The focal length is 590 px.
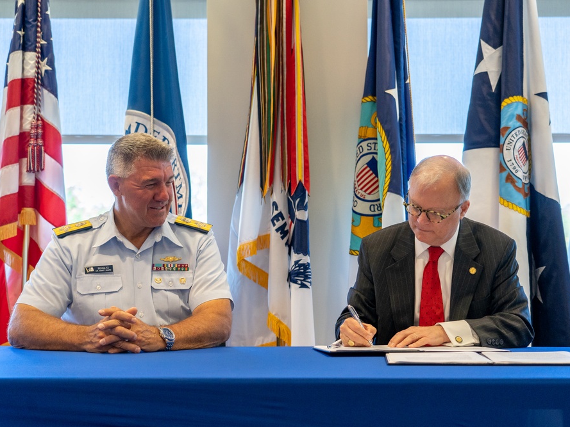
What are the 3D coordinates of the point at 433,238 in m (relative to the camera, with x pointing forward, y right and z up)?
(2.13, 0.54, -0.09)

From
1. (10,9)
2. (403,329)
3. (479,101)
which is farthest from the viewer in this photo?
(10,9)

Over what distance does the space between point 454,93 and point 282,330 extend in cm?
181

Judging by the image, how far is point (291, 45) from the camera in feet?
10.4

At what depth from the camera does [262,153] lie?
3168mm

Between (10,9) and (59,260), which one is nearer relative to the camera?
(59,260)

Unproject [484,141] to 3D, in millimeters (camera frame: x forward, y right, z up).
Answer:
(3044, 1036, 373)

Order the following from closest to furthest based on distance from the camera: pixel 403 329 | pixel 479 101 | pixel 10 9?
pixel 403 329 → pixel 479 101 → pixel 10 9

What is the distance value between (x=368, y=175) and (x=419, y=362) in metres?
1.83

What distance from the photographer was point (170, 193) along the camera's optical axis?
2291mm

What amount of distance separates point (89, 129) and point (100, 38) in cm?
58

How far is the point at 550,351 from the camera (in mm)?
1753

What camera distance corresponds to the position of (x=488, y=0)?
10.3ft

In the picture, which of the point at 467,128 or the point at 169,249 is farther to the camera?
the point at 467,128

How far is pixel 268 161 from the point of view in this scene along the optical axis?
10.3 feet

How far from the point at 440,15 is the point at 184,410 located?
3.12 metres

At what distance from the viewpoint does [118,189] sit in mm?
2268

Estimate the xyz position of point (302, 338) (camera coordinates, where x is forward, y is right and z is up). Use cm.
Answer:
(303, 9, -64)

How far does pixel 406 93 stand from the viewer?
3.20 m

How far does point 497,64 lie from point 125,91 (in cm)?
220

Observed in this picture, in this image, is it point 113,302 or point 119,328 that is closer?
point 119,328

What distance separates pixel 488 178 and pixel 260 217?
1.21 m

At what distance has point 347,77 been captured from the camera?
3.42m
